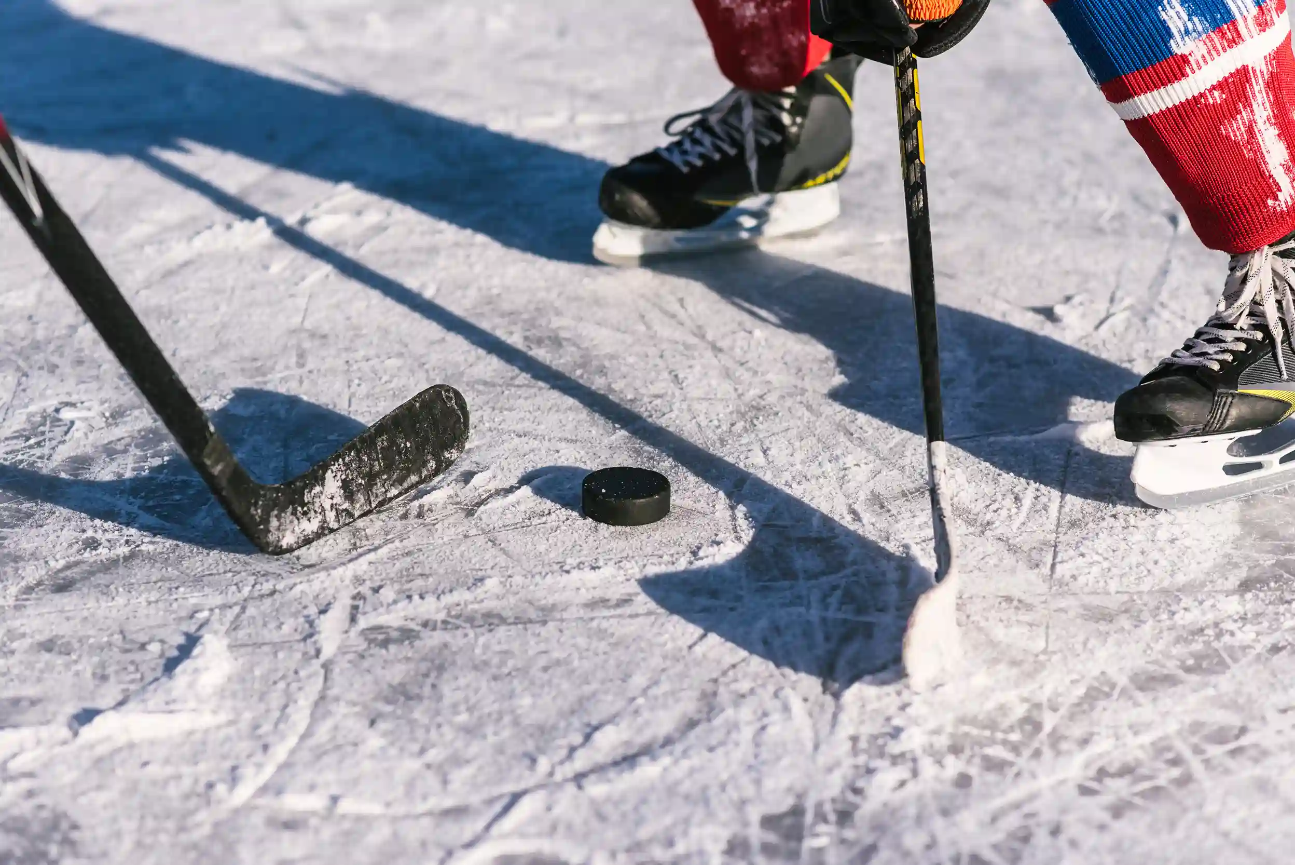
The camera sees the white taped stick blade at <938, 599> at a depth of 154.1 centimeters.
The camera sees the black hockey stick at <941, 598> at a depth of 154.4 centimeters.
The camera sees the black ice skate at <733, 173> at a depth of 226.5 centimeters.
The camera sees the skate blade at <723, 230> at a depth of 228.2 centimeters.
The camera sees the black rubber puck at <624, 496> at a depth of 172.3 centimeters.
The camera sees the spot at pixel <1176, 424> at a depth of 172.9 centimeters.
